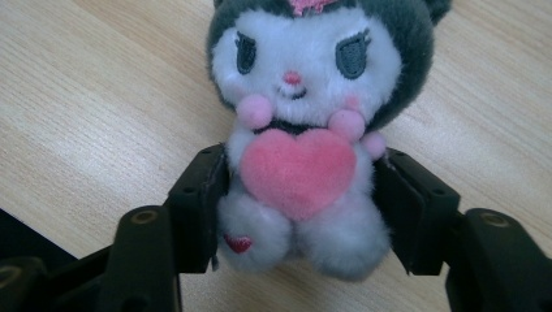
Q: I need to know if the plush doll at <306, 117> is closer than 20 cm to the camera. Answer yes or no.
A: yes
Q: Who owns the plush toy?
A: Can't tell from the photo.
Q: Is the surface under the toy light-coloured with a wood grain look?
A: Yes, it has a light wood grain look.
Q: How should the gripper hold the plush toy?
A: Gently, by the sides of its body.
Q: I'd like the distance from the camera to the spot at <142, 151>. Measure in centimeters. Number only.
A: 12.3
